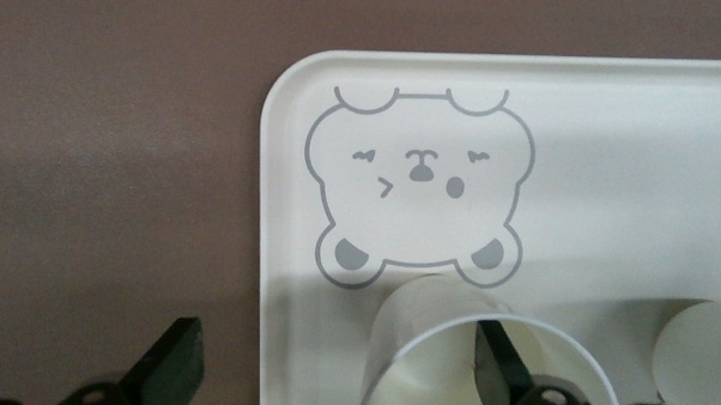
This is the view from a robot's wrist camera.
Of the cup at (420, 403) and the tray at (575, 187), which is nearer to your fingertips?
=> cup
